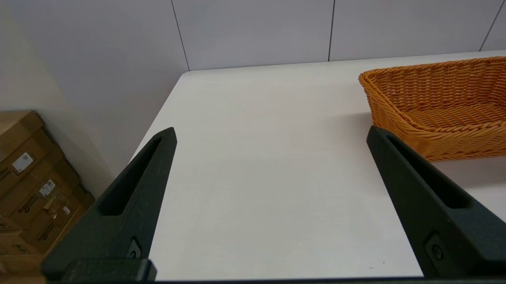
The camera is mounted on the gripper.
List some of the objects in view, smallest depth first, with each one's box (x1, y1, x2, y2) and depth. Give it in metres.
1. brown wicker basket: [359, 57, 506, 161]; 0.459 m
2. brown cardboard box: [0, 111, 43, 162]; 0.808 m
3. brown cardboard box: [0, 129, 56, 197]; 0.815 m
4. brown cardboard box: [0, 147, 63, 232]; 0.880 m
5. brown cardboard box: [0, 195, 80, 254]; 0.942 m
6. brown cardboard box: [0, 207, 86, 275]; 0.969 m
7. brown cardboard box: [8, 159, 79, 228]; 1.004 m

